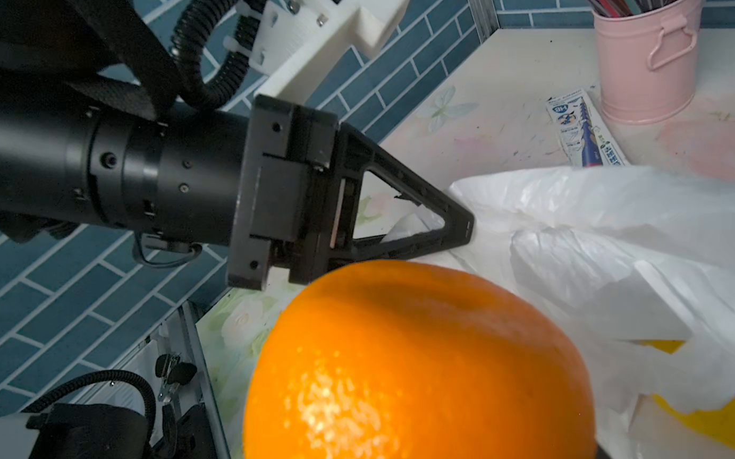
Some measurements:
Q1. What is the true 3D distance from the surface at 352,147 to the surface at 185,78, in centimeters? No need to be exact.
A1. ~7 centimeters

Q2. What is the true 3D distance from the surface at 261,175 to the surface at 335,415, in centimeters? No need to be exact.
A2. ~10 centimeters

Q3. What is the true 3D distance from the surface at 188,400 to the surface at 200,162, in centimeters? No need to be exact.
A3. ~39 centimeters

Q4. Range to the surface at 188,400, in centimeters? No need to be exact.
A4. 46 centimeters from the camera.

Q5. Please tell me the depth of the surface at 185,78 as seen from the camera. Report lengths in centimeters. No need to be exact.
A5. About 14 centimeters.

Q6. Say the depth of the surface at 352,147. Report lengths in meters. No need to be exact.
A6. Maybe 0.16 meters.

